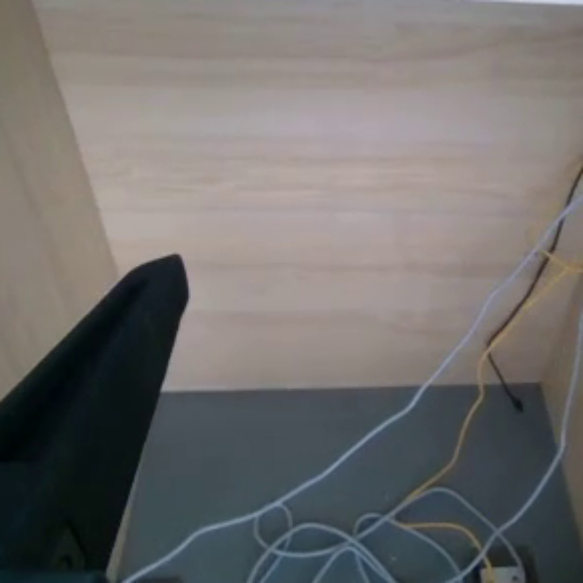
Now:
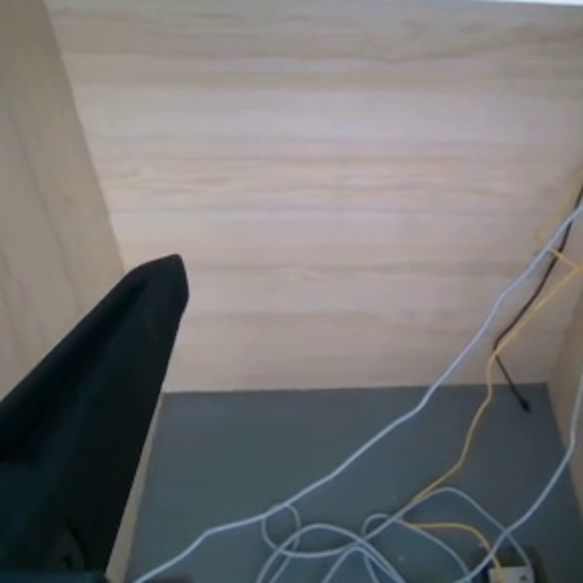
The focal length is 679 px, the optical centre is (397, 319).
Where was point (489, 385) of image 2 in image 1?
[481, 385]
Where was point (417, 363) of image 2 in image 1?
[410, 363]
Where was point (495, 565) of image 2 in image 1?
[487, 565]
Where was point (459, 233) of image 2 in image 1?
[450, 233]
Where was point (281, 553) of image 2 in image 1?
[272, 553]
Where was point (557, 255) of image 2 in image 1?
[548, 255]
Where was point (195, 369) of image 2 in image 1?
[189, 369]
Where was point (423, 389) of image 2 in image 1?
[414, 389]
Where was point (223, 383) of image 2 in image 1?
[216, 383]
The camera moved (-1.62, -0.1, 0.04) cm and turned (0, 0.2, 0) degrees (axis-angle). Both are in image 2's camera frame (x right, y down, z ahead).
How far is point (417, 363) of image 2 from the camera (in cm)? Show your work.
In image 1: (410, 363)
Lens distortion: small
Without the rotation = (410, 363) rotated by (0, -0.2, 0) degrees = (408, 363)
Shift in x = 408 - 417 = -9 px, too small to triangulate
Depth ≈ 126.0 cm
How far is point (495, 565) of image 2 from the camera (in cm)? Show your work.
In image 1: (487, 565)
Lens distortion: small
Without the rotation = (487, 565) rotated by (0, -0.2, 0) degrees = (485, 565)
Shift in x = 485 - 495 = -10 px
Pixels from centre = 485 - 397 = 88 px
Depth = (focal length · move right - pixels from centre · move ahead) / shift = (679 · (-1.62) - 88 · 0.04) / (-10) = (-1099.98 - 3.52) / (-10) = -1103.5 / (-10) = 110.3 cm
